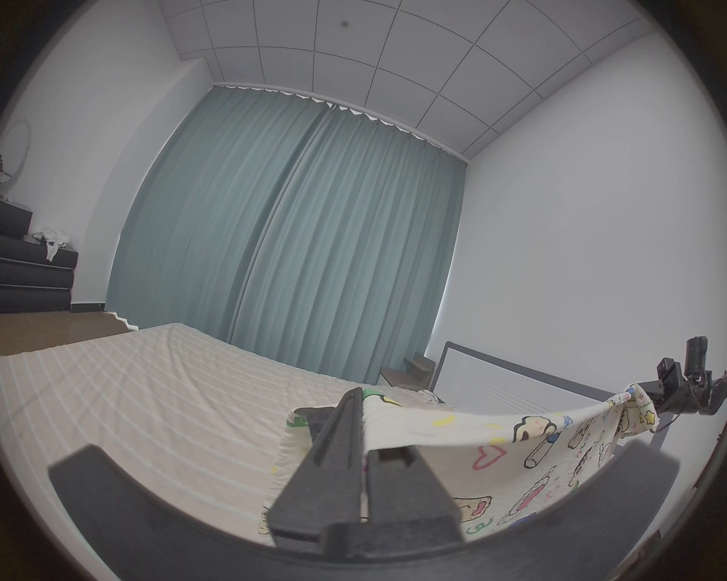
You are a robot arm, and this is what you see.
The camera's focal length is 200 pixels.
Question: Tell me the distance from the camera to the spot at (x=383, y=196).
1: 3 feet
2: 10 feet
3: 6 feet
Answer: 3

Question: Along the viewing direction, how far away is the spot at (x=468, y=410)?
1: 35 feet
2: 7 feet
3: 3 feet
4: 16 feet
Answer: 3

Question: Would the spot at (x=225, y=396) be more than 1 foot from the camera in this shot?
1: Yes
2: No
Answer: 1

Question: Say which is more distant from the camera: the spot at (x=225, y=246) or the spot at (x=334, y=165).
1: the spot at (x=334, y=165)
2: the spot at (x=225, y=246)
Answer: 1

